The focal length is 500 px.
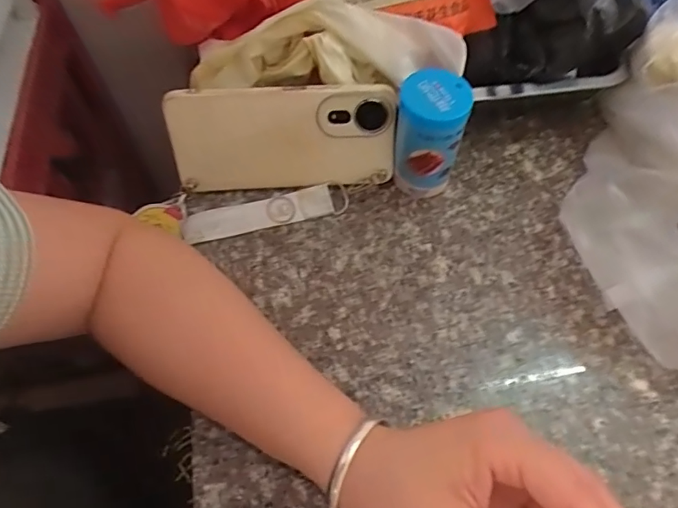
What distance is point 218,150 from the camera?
375 millimetres

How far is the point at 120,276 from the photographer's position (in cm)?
28.2

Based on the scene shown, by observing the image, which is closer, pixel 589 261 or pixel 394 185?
pixel 589 261

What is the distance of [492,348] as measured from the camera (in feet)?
1.094

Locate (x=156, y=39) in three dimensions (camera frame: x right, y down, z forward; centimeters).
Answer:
(-19.9, -23.4, 55.6)

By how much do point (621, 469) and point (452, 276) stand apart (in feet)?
0.529

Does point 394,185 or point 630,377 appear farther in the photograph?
point 394,185

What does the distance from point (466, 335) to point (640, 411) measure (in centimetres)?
12.1

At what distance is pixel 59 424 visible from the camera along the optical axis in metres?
0.479

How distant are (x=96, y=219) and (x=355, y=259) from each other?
0.170m

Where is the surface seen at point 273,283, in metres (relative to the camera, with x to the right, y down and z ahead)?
(-0.046, 0.021, 0.360)

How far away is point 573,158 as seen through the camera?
41.5 centimetres

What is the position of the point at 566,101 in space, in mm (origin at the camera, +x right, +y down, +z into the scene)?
(203, -136, 429)

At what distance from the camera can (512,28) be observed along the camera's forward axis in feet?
1.332

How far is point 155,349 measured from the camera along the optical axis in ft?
0.905

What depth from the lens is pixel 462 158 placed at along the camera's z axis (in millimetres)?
414

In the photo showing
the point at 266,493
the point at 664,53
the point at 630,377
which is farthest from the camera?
the point at 664,53

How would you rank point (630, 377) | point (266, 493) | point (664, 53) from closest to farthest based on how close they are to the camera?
point (266, 493), point (630, 377), point (664, 53)

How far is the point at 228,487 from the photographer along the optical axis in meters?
0.294

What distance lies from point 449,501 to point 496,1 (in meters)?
0.353

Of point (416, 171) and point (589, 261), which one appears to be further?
point (416, 171)

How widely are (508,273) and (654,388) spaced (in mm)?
121

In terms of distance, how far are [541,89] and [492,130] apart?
55 millimetres
